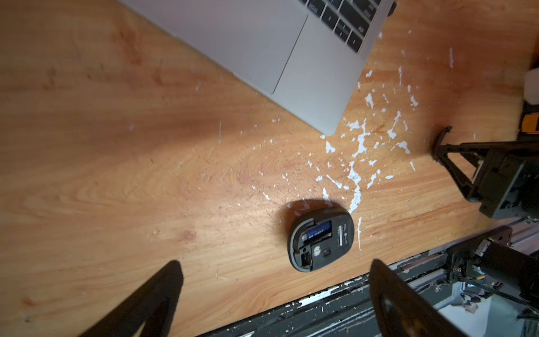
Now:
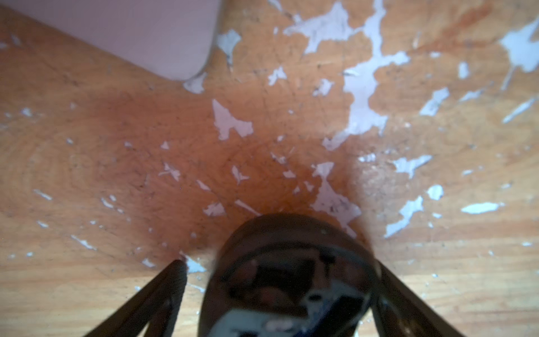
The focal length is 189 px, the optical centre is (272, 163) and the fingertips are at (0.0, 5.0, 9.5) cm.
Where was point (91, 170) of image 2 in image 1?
[283, 163]
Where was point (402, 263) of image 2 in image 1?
[372, 199]
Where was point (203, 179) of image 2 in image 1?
[318, 166]
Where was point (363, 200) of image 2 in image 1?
[361, 174]
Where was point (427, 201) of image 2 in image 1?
[377, 174]
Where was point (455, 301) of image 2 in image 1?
[388, 216]
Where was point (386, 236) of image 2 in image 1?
[367, 188]
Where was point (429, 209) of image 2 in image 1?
[377, 178]
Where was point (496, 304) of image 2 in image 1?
[398, 216]
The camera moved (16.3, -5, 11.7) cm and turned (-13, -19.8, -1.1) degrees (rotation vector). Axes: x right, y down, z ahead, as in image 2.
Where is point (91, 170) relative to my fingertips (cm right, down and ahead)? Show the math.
Same point in image 1: (283, 163)
Lens distortion: small
With the camera's turn undone = (283, 163) rotated by (13, 19.8, 1.1) degrees = (355, 118)
Shift in x = 355 - 91 = 264 px
Pixels from centre = 355 - 272 = 83 px
Depth = (focal length * move right - pixels from centre * move ahead) / shift = (189 * 16.3 - 83 * 11.7) / 264 = (3080.7 - 971.1) / 264 = 2109.6 / 264 = 8.0 cm
Right of the camera = (x - centre x) * depth / focal length = (91 - 272) * 8.0 / 189 = -7.7 cm
Down from the camera = (y - centre y) * depth / focal length = (170 - 163) * 8.0 / 189 = 0.3 cm
From the fingertips = (right, down, depth) - fingertips = (-7.7, 0.3, 8.0) - (0.0, 5.0, 9.5) = (-7.7, -4.7, -1.5) cm
Between the fingers? no
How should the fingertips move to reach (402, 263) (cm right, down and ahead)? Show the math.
Same point in image 1: (372, 199)
Lens distortion: small
With the camera's turn undone = (372, 199) rotated by (13, 19.8, 1.1) degrees = (475, 163)
Shift in y = 163 - 263 = -100 px
Pixels from centre = 163 - 163 = 0 px
Depth = (focal length * move down - pixels from centre * move ahead) / shift = (189 * (-5) - 0 * 11.7) / (-100) = (-945 - 0) / (-100) = -945 / (-100) = 9.4 cm
Right of the camera ≈ 6.5 cm
Down from the camera ≈ 4.7 cm
From the fingertips = (right, down, depth) - fingertips = (6.5, 4.7, 9.4) - (0.0, 5.0, 9.5) = (6.5, -0.3, -0.1) cm
Between the fingers? no
